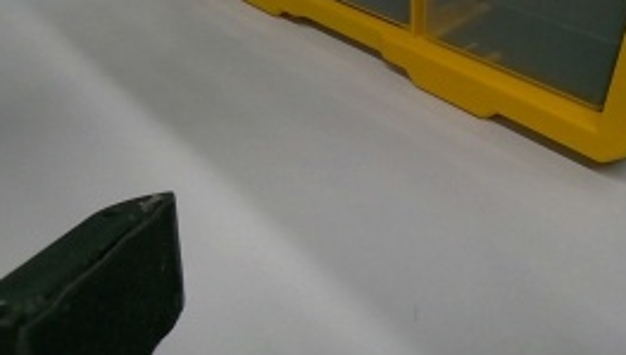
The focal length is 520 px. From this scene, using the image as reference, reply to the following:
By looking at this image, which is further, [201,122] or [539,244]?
[201,122]

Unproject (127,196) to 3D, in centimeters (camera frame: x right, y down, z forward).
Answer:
(-8.7, 0.9, 26.1)

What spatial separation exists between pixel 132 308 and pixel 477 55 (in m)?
0.23

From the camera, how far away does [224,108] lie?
0.31 metres

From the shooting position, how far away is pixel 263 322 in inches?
7.72

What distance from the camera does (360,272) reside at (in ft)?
0.68

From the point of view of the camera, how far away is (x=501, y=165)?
0.24 metres

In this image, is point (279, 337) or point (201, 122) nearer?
point (279, 337)

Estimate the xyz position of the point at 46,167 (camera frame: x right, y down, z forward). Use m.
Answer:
(-0.136, -0.005, 0.287)

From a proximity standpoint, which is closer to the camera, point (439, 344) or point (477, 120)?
point (439, 344)

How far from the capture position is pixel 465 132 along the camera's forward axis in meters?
0.26

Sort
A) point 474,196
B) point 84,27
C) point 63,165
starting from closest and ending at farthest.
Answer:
point 474,196
point 63,165
point 84,27

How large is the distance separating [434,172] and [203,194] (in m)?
0.11

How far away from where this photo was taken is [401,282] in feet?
0.66

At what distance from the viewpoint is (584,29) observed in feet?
0.68

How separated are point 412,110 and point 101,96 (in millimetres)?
191

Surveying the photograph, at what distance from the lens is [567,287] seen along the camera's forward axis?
18.6 centimetres

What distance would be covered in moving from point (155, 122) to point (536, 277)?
21.9 centimetres

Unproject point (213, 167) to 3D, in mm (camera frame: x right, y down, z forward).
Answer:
(-49, -5, 268)

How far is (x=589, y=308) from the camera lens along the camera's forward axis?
17.8cm

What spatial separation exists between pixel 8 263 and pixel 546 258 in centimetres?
22.6

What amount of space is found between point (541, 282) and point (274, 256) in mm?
107

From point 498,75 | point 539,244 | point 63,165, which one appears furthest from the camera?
point 63,165
